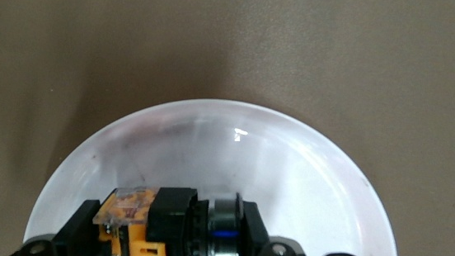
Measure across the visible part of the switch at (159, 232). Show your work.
Physical span ≈ 6.9 cm
Edge pixels: (98, 235), (266, 229)
Span in the image = sqrt((266 - 98)^2 + (235 - 229)^2) = 168 px
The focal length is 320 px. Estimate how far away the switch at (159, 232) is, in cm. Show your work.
Depth = focal length * physical span / span in the image = 320 * 6.9 / 168 = 13.1 cm
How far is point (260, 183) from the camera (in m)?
0.164
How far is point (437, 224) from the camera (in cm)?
17.2
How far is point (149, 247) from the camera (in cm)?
12.5
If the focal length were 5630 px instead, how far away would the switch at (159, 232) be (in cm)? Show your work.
Depth = focal length * physical span / span in the image = 5630 * 6.9 / 168 = 231.2 cm
